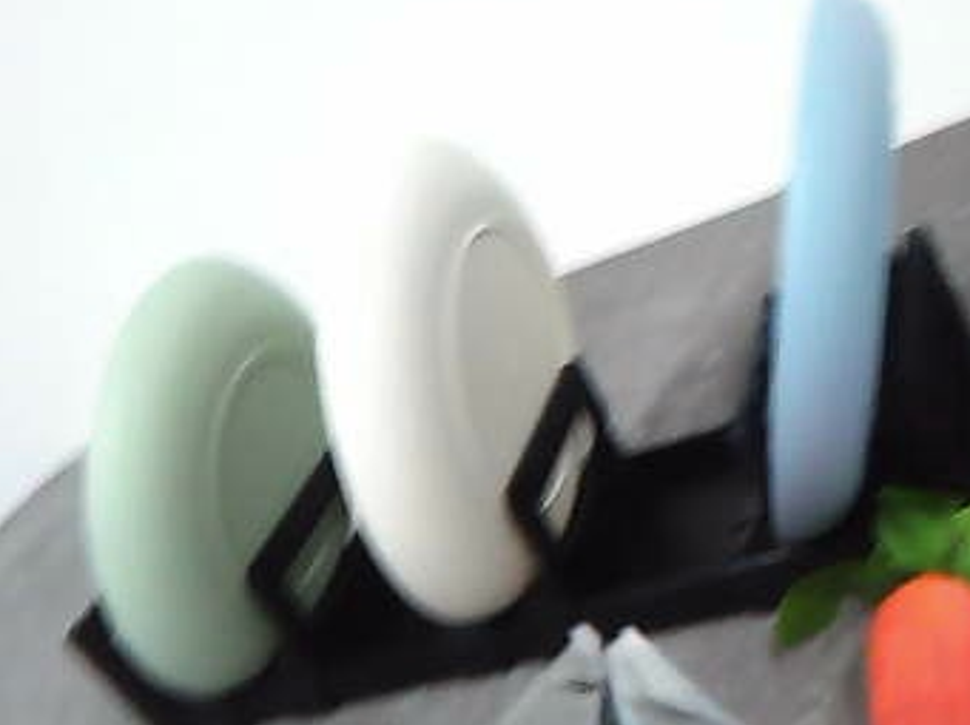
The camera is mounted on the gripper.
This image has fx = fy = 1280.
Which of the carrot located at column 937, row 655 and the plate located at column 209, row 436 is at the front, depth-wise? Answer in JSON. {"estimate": "carrot"}
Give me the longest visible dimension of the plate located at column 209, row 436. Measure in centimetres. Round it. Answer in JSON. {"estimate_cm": 18}
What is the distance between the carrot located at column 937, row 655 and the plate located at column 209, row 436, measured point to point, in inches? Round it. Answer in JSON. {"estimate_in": 12}
